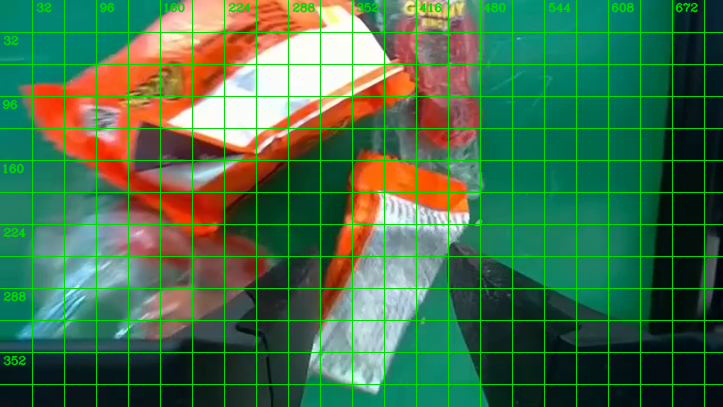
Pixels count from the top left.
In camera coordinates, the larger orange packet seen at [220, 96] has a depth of nine centimetres.
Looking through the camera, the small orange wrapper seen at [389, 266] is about eleven centimetres away.
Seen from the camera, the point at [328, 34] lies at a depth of ten centimetres.
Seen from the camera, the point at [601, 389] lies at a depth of five centimetres.
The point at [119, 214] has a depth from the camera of nine centimetres.
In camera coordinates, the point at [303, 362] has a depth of eight centimetres.
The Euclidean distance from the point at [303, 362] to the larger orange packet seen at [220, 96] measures seven centimetres.
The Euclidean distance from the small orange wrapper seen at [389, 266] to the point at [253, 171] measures five centimetres.
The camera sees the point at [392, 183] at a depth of eleven centimetres.
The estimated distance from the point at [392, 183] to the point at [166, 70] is seven centimetres.
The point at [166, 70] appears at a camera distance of nine centimetres.
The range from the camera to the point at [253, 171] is ten centimetres.
